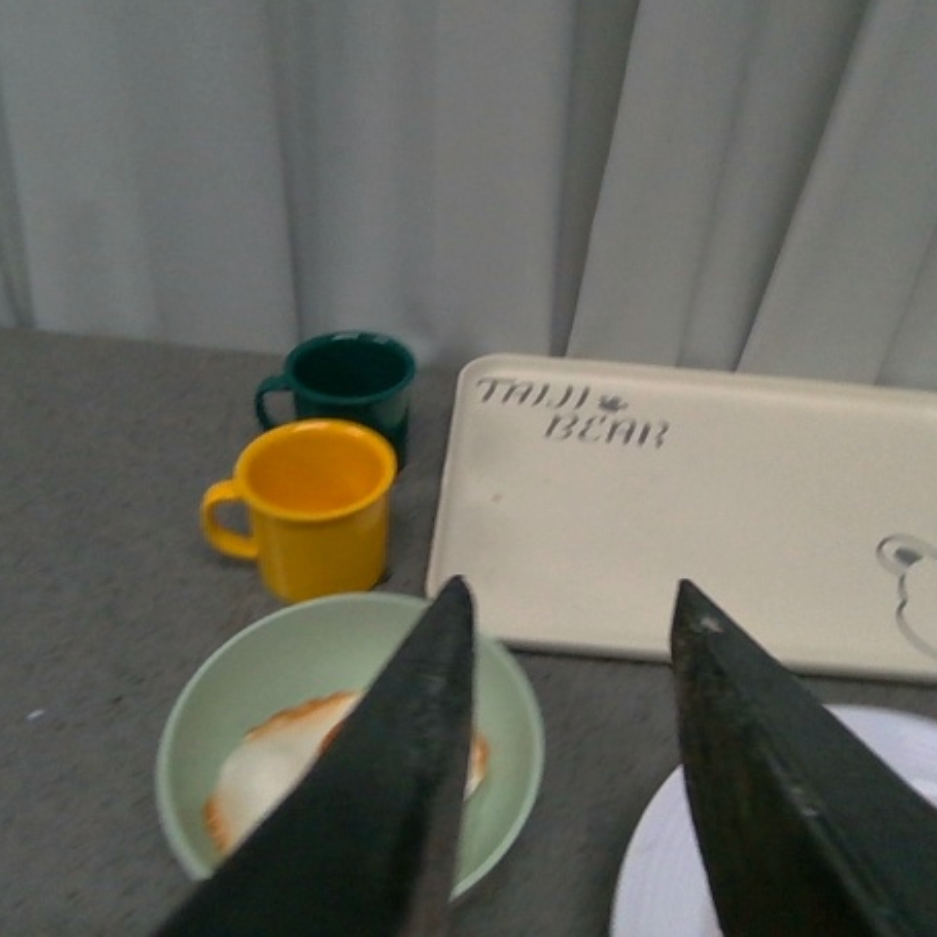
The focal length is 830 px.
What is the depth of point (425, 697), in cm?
7.7
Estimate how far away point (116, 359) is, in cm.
60.9
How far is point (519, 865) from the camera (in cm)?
31.7
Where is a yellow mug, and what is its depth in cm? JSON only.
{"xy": [314, 478], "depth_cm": 42.9}
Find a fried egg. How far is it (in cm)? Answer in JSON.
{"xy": [276, 752], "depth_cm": 32.0}
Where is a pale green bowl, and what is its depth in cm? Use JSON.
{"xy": [318, 647], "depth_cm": 34.3}
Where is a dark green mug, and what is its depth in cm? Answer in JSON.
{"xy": [342, 375], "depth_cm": 50.5}
